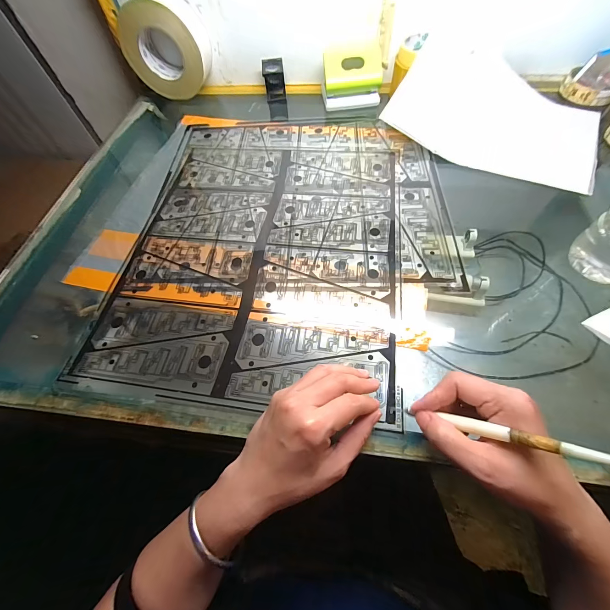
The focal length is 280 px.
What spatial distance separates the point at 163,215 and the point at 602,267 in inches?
21.57

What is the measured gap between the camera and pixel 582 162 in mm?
404

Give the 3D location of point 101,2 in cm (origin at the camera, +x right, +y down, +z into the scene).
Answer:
(-34.5, -51.4, 47.7)

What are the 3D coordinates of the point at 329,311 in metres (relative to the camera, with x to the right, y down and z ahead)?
(0.027, 0.007, 0.309)

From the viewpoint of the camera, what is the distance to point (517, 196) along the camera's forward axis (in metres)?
0.56

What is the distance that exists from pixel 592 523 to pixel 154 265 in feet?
1.50

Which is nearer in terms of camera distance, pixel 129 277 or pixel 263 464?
pixel 263 464

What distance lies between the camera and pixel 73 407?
28.4cm

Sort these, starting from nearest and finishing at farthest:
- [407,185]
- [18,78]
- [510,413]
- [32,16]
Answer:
[510,413]
[407,185]
[32,16]
[18,78]

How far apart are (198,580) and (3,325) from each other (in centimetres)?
38.8

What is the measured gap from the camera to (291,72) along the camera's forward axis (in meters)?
0.56

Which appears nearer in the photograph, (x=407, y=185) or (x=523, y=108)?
(x=407, y=185)

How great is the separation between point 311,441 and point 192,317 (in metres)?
0.20

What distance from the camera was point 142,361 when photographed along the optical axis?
296 millimetres

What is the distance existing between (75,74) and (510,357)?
3.652ft

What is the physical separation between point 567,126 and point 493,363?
0.39m

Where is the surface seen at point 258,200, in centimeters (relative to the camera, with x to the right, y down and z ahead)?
(-6.8, -15.2, 40.7)

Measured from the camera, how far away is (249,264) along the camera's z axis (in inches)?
13.71

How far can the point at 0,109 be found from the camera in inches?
31.51

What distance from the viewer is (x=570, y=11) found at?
48.4 centimetres

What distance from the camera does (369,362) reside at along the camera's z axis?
28.0 centimetres

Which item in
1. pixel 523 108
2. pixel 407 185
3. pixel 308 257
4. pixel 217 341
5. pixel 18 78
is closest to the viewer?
pixel 217 341
